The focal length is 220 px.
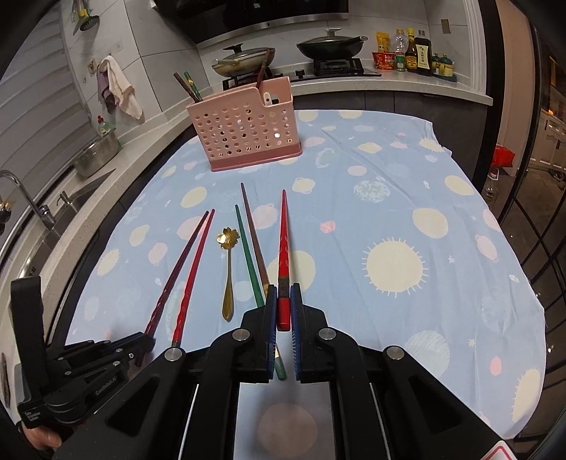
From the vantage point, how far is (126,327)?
0.208 m

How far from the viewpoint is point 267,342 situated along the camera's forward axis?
0.071m

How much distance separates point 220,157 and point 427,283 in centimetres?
39.3

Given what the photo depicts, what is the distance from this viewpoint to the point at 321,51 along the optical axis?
0.694 meters

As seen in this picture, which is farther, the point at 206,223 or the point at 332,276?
the point at 206,223

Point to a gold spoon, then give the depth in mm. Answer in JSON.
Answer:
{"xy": [228, 269], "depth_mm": 241}

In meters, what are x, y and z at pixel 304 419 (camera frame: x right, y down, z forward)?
(0.015, 0.140, 0.125)

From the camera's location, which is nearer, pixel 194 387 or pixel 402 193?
pixel 194 387

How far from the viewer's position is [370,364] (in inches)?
2.37

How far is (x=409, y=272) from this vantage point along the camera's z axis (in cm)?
19.1

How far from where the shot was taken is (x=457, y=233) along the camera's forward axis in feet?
0.671

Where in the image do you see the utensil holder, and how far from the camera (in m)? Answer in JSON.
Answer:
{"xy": [244, 124], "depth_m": 0.336}

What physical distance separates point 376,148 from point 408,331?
0.323 meters

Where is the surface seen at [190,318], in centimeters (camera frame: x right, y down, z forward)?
(-9.9, 8.5, 20.5)

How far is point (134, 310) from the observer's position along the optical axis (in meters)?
0.223

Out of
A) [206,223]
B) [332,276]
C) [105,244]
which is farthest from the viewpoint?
[105,244]

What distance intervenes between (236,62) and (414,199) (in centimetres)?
92.9

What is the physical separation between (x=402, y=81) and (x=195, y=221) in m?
0.825

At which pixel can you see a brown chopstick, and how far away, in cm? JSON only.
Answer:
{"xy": [253, 234], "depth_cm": 26.9}

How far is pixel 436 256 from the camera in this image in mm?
193

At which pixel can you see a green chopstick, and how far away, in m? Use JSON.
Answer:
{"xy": [247, 255], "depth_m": 0.248}
